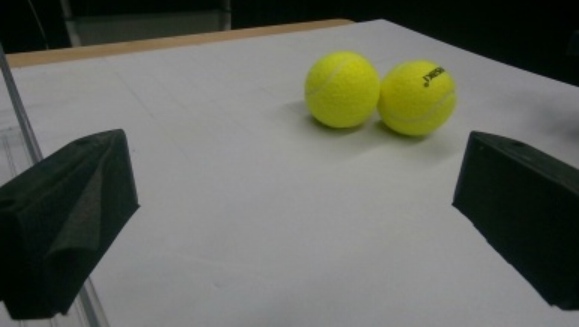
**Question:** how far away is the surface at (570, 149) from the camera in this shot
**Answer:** 0.330 m

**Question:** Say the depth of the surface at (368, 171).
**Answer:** 0.259 m

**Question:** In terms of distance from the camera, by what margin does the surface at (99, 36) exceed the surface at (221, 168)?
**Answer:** 1.162 m

